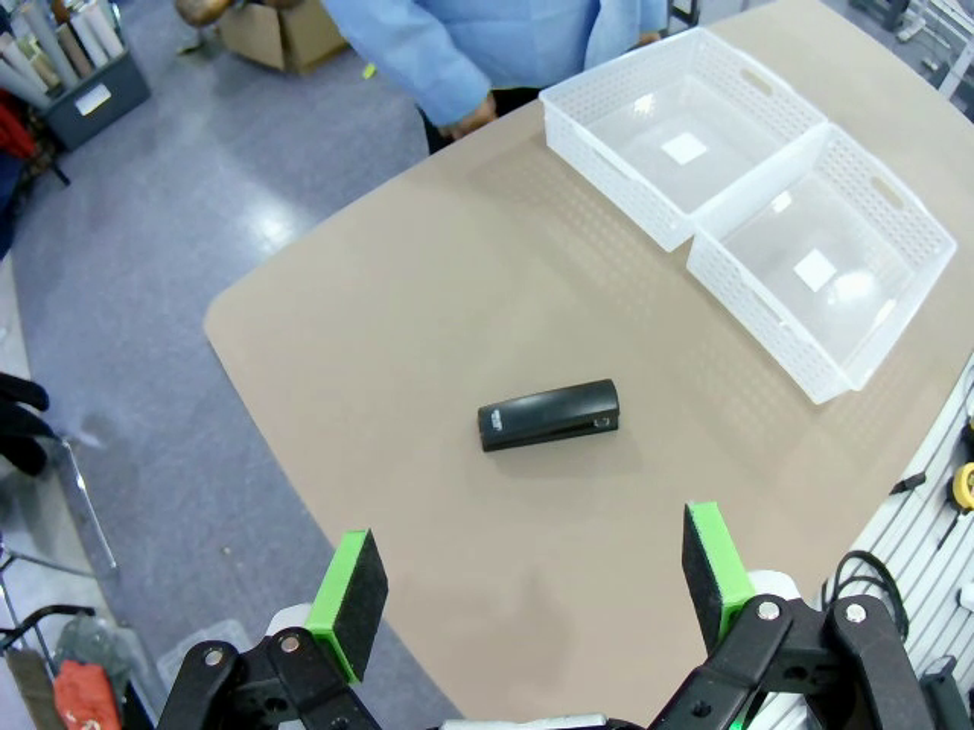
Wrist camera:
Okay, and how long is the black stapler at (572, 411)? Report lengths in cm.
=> approximately 11.3 cm
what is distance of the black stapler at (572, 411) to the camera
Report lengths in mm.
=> approximately 433 mm
